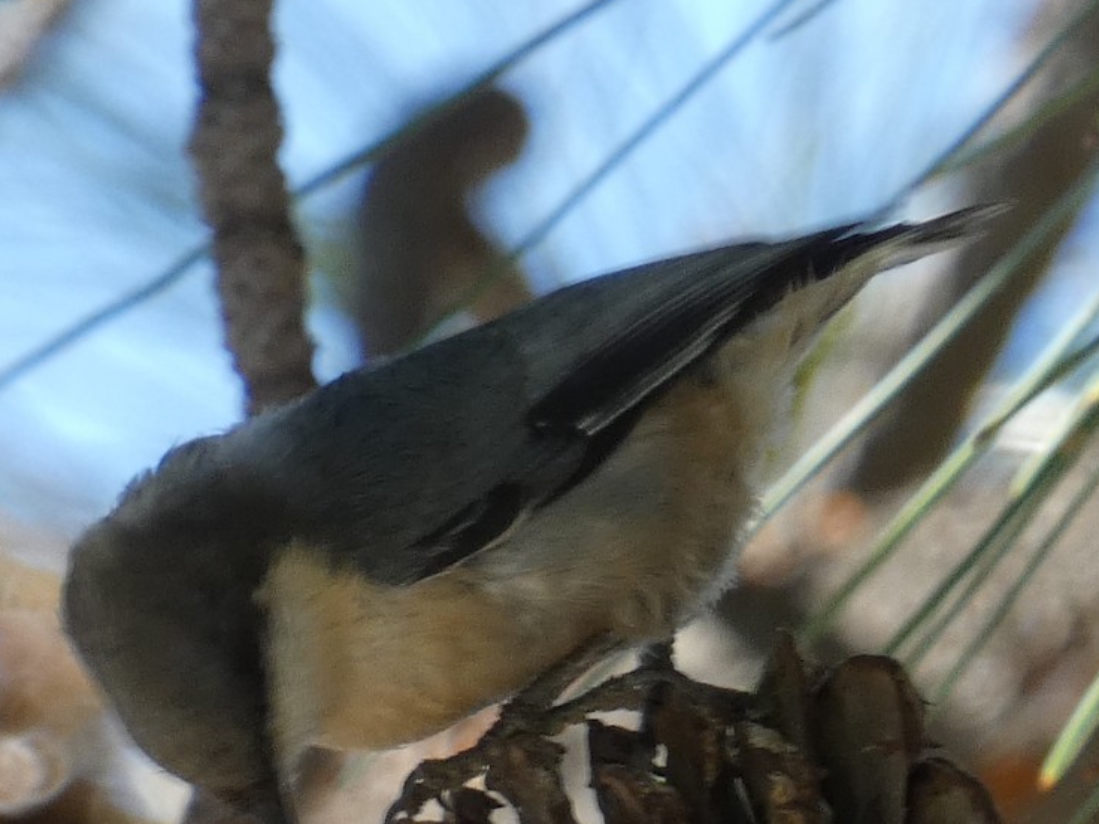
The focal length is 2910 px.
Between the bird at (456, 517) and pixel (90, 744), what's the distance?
0.133 metres

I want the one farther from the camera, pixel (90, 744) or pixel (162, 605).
pixel (90, 744)

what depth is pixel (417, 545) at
0.307 metres

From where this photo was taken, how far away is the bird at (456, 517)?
0.309 metres

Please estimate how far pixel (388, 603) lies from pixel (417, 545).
0.008 metres

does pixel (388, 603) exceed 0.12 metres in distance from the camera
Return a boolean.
true

